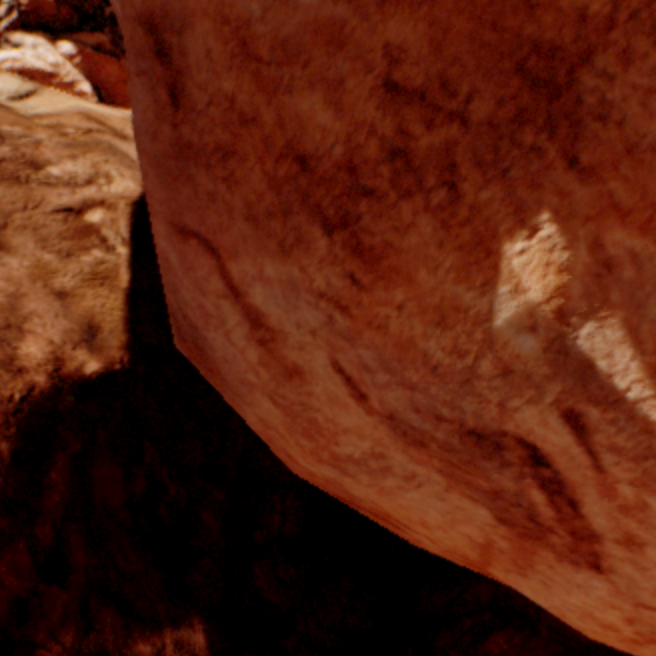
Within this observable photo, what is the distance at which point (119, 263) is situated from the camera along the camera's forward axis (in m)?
7.24

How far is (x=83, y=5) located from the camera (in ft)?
74.0

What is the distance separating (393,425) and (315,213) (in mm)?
1281

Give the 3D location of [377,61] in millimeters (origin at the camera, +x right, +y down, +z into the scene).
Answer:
(271, -1290, 3393)

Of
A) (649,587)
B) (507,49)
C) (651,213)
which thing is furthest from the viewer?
(649,587)

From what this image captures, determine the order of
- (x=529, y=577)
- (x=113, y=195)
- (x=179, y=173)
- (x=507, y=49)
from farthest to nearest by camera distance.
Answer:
(x=113, y=195) > (x=179, y=173) > (x=529, y=577) > (x=507, y=49)

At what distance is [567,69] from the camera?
2969 millimetres

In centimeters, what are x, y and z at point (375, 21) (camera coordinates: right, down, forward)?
(26, -147, 339)

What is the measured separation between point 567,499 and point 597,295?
1149 mm

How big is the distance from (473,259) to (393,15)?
122 centimetres

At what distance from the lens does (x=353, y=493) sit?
455 centimetres

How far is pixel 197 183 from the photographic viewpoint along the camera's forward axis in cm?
446

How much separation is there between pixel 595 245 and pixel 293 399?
7.04ft

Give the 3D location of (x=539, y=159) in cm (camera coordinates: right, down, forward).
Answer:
(100, -77, 304)

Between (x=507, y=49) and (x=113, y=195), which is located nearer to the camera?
(x=507, y=49)

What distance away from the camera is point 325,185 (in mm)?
3675

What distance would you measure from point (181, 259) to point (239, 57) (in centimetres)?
142

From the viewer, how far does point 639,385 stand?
114 inches

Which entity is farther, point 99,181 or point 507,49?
point 99,181

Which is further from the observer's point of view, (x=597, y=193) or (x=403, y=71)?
(x=403, y=71)

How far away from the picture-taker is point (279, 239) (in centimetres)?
395

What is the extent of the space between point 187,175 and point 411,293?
1913 mm

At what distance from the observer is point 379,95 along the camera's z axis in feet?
11.2
